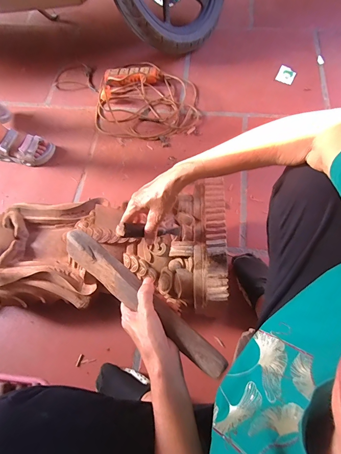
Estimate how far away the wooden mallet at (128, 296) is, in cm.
44.4
